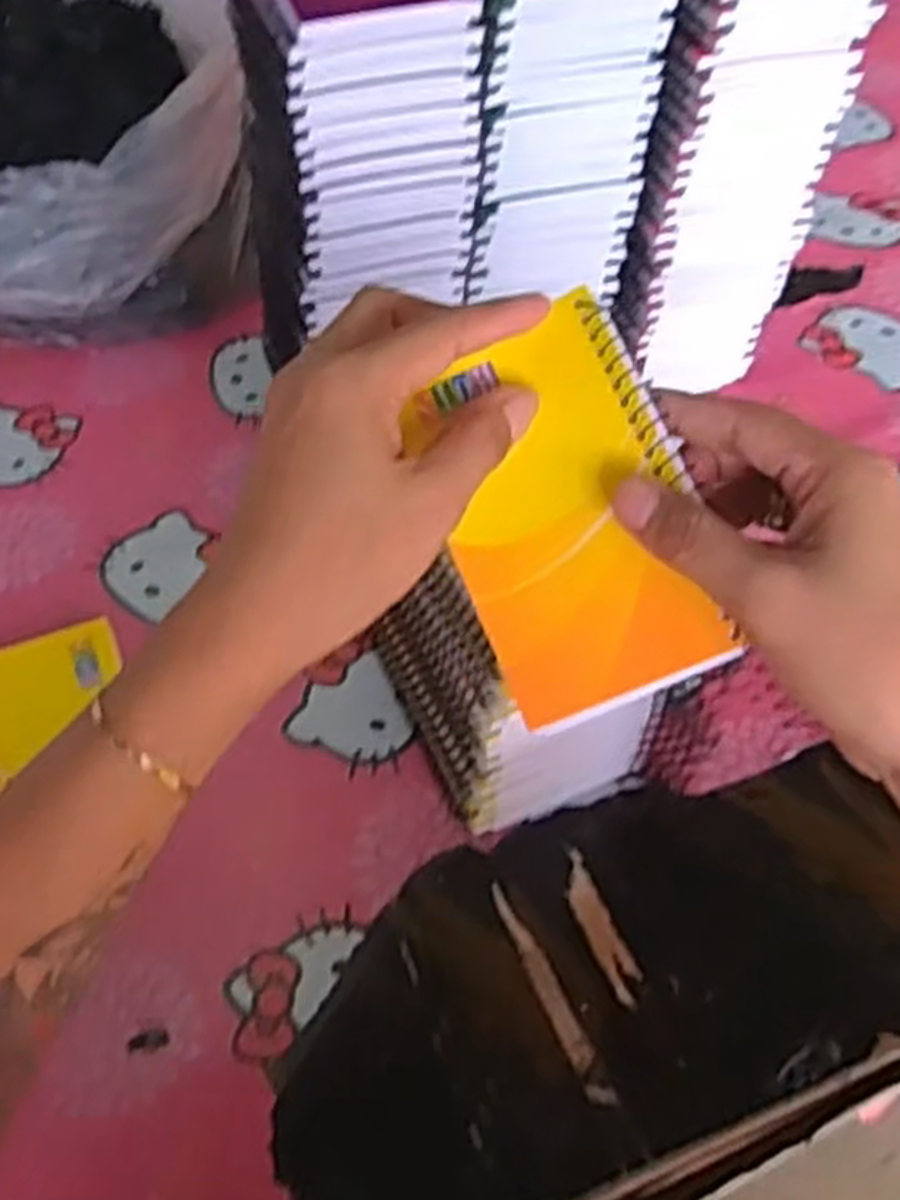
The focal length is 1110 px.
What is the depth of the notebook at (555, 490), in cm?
37.0
